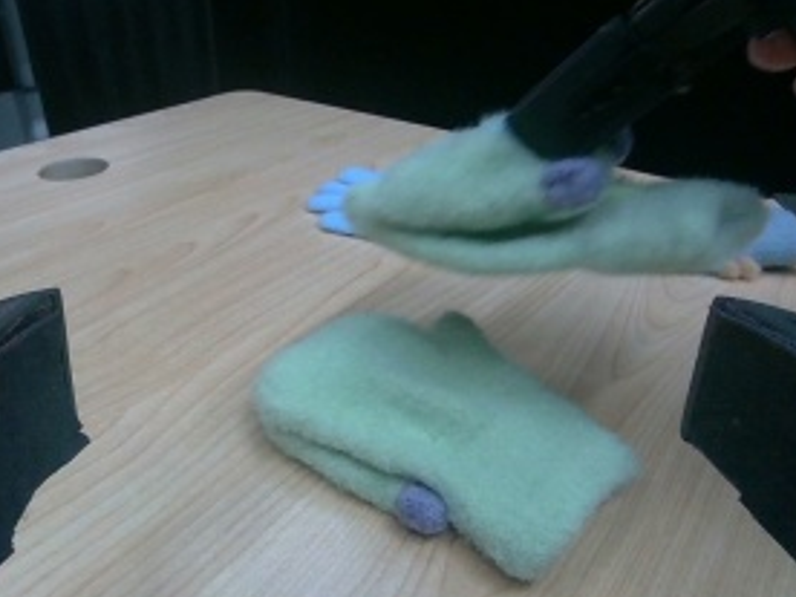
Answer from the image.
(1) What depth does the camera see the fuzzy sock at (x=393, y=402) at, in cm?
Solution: 20.3 cm
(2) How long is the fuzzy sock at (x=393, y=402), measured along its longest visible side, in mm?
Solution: 107 mm
